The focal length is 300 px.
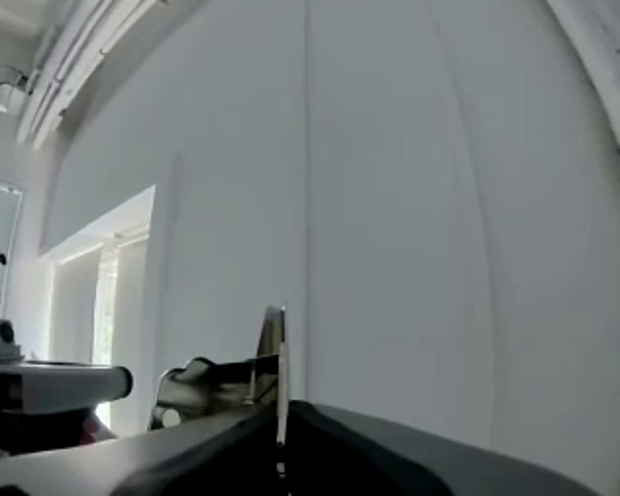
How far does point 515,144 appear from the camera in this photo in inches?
15.44

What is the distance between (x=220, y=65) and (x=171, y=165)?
381mm

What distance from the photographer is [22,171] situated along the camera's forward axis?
2.053 meters

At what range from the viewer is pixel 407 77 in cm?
51.1

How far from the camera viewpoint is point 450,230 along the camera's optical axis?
42.6 cm

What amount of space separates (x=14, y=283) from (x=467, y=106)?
3.320 meters

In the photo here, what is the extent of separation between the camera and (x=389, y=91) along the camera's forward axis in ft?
1.727

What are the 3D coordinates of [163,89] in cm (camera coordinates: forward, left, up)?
(112.3, 62.9, 70.5)

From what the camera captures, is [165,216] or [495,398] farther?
[165,216]

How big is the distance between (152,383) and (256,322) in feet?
1.378

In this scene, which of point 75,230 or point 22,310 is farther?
point 22,310

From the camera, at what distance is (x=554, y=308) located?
328 millimetres

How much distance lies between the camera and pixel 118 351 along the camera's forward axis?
1.195 metres

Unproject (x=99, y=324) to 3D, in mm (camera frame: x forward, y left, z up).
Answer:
(1403, 1186, -428)

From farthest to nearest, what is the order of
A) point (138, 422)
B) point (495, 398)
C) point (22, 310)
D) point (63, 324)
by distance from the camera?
point (22, 310)
point (63, 324)
point (138, 422)
point (495, 398)

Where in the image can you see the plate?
[271, 344]

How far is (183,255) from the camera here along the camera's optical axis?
2.514ft

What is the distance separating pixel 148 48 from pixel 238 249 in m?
1.693
